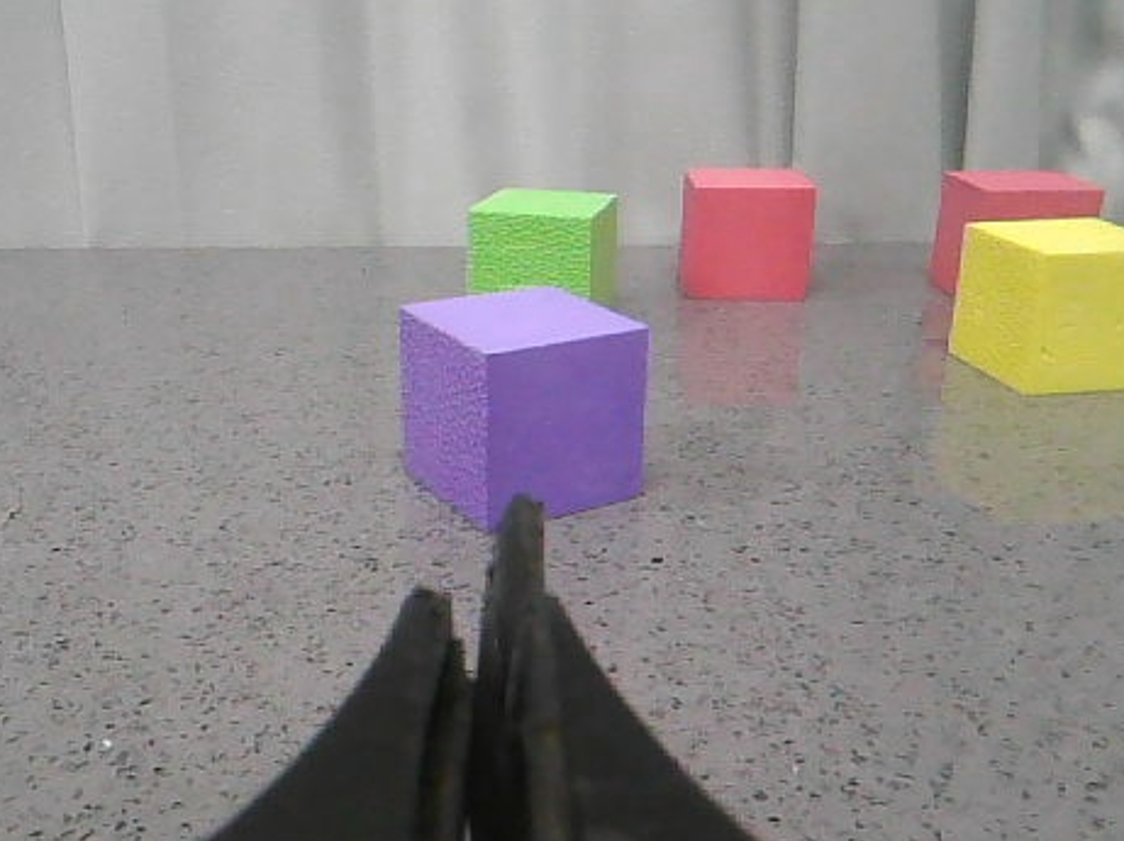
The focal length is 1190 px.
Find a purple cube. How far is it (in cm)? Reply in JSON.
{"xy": [522, 383], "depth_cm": 36.1}
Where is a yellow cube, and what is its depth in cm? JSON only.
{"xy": [1069, 303], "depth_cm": 48.1}
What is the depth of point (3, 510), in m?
0.39
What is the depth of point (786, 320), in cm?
60.2
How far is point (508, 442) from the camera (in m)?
0.36
